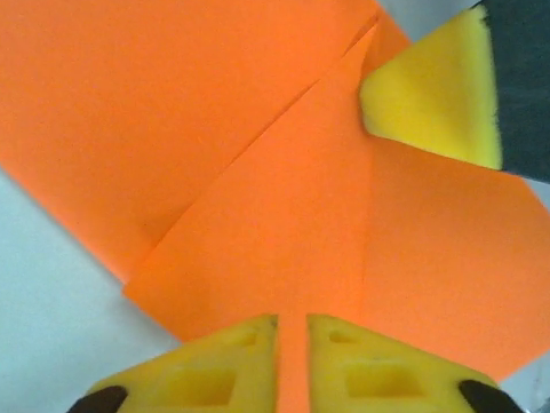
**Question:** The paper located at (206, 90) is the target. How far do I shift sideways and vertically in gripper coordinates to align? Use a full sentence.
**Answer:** The sideways and vertical offset from the gripper's axis to the paper located at (206, 90) is 23 millimeters to the left and 38 millimeters up.

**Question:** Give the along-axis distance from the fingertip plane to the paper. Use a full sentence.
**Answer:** Depth-wise, along the approach, the paper lies in front of the fingers by 50 millimeters.

